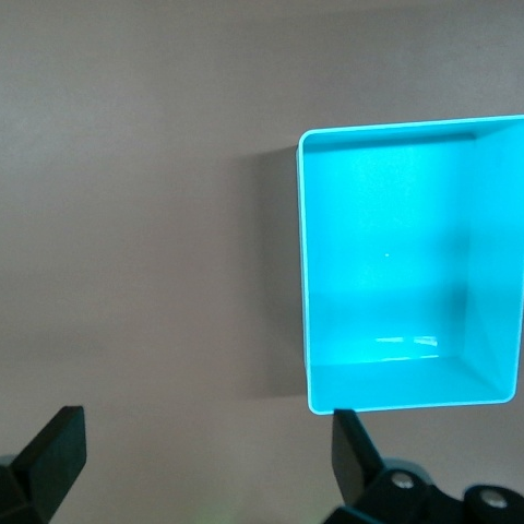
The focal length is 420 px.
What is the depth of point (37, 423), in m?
0.60
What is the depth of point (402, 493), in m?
0.10
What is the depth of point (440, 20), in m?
0.48
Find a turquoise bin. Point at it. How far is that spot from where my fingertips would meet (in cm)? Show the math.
Where the fingertips would meet: at (212, 417), depth ≈ 16.4 cm
Turquoise bin: at (416, 210), depth ≈ 53.0 cm
Forward = object depth − fingertip depth = 53.0 − 16.4 = 36.6 cm
Right of the fingertips ≈ 23.2 cm
Down from the fingertips ≈ -12.7 cm
Total distance = √(forward² + right² + down²) = √(36.6² + 23.2² + (-12.7)²) = 45.2 cm
